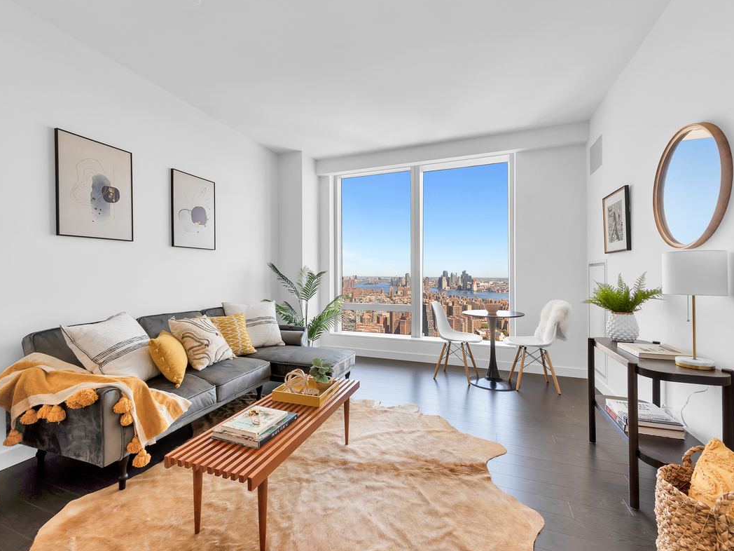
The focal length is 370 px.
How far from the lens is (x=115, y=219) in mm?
2897

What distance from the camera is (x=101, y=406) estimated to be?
72.2 inches

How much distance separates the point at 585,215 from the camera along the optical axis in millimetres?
4390

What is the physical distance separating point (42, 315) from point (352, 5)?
2877 millimetres

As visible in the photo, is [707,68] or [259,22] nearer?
[707,68]

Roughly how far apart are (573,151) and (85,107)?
4.78m

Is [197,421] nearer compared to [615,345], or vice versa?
[615,345]

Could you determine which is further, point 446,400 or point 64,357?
point 446,400

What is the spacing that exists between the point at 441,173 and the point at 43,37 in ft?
13.9

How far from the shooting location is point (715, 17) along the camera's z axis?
2011 millimetres

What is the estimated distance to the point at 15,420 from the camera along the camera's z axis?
1.92 meters

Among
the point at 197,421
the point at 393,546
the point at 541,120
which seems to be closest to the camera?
the point at 393,546

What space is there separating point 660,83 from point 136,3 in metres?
3.43

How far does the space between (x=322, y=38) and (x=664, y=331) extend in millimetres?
3082

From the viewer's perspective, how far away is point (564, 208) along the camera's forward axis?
4.46 meters

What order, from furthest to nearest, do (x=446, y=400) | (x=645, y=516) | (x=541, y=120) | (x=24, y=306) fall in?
1. (x=541, y=120)
2. (x=446, y=400)
3. (x=24, y=306)
4. (x=645, y=516)

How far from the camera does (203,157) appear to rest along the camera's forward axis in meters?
3.86

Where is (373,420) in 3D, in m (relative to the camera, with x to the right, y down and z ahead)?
(0.04, 1.15, 2.93)

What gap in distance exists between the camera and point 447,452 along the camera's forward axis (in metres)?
2.45

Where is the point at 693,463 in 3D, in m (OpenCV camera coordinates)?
(1.60, 0.93, 1.92)

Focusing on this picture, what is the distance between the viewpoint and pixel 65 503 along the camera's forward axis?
184 cm

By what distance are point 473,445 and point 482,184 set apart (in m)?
3.49

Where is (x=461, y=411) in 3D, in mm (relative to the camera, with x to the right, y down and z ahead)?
(795, 1164, 3219)
